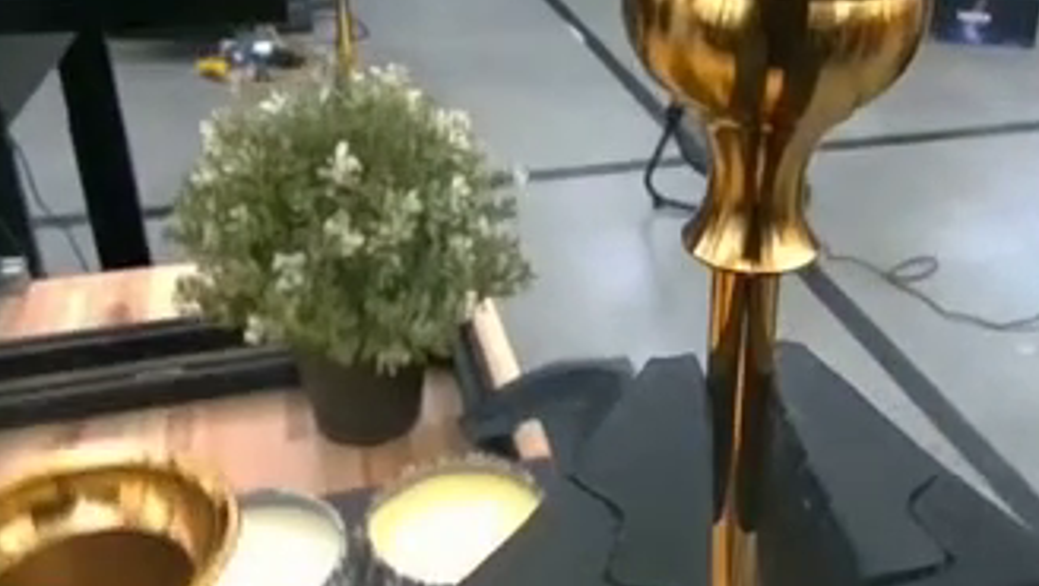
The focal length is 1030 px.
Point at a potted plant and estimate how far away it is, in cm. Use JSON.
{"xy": [346, 226], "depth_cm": 50.0}
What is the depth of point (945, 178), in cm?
298.5
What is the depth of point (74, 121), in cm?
154.7
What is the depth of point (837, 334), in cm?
226.2
